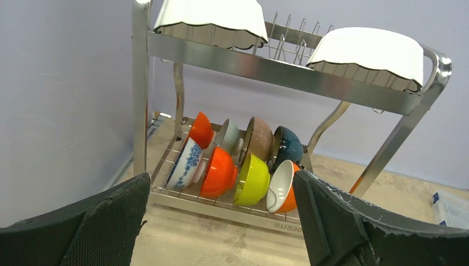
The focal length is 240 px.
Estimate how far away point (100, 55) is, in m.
0.449
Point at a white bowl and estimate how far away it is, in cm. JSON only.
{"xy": [371, 55], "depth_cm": 24.8}
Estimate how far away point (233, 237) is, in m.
0.493
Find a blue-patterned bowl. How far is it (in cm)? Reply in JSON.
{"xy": [186, 174], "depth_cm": 46.0}
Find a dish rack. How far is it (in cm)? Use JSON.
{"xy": [409, 103], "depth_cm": 30.5}
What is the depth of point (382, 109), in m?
0.313
